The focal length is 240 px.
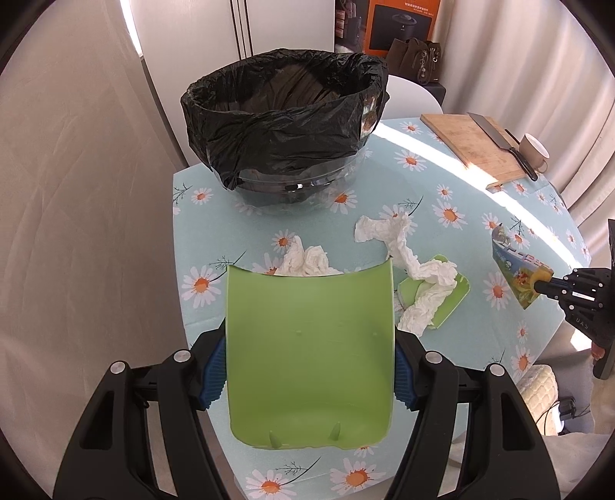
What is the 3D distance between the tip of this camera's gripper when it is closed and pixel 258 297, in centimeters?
4.3

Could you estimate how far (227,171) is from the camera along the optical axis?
24.7 cm

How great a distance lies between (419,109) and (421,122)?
0.074 m

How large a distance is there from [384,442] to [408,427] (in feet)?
0.114

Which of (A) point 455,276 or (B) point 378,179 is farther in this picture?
(B) point 378,179

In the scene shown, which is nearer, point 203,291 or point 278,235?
point 203,291

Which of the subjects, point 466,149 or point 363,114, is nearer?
point 363,114

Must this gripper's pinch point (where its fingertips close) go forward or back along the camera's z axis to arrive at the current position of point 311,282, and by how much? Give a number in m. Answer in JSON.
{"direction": "back", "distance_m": 0.031}

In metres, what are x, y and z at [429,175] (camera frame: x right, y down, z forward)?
(0.234, -0.143, 0.394)

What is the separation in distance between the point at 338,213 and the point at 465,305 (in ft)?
0.777

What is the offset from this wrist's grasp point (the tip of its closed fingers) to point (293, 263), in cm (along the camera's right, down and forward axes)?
(-1.6, -1.9, 15.5)

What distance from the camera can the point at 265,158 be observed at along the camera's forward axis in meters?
0.210

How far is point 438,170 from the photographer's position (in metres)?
0.402

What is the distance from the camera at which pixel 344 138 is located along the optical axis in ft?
0.729

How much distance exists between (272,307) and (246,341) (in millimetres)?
18

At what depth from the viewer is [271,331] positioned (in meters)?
0.091

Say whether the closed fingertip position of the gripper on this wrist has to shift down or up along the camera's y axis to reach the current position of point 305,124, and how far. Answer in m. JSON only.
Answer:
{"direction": "up", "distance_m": 0.146}

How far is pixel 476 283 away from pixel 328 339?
32.4 cm

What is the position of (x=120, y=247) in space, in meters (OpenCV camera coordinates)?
(-0.450, -0.006, 0.440)

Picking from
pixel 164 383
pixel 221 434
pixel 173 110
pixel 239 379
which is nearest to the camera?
pixel 164 383

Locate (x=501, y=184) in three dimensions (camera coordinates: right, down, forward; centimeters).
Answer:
(44.9, -15.1, 39.4)

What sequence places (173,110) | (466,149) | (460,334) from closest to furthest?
1. (460,334)
2. (466,149)
3. (173,110)

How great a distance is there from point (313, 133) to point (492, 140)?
23.70 inches

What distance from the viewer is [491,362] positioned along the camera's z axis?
0.771ft

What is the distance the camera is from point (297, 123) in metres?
0.186

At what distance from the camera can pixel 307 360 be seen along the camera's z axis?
0.088 m

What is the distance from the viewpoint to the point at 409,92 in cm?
49.8
